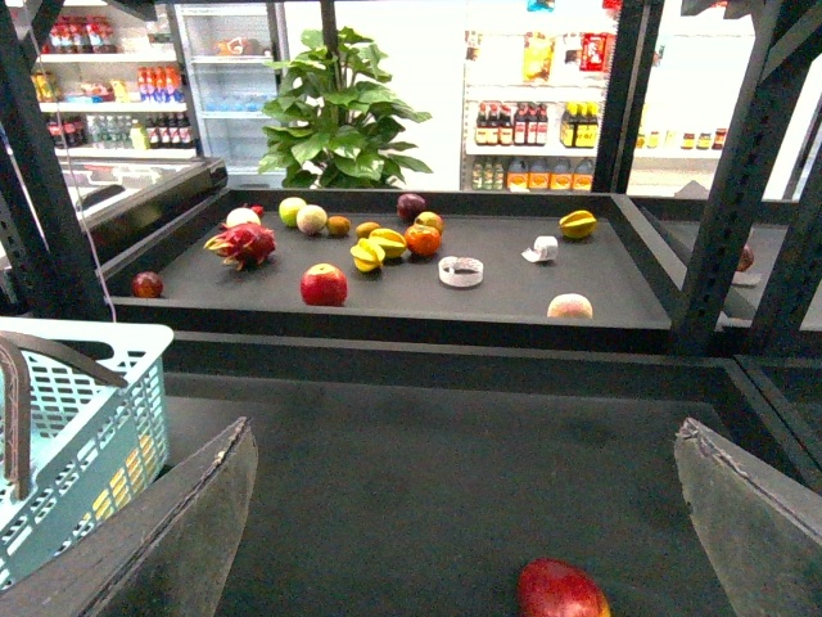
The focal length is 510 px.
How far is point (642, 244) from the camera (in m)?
1.173
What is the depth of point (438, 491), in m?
0.637
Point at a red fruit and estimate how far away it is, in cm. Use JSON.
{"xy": [561, 593], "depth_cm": 46.6}
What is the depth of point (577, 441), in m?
0.705
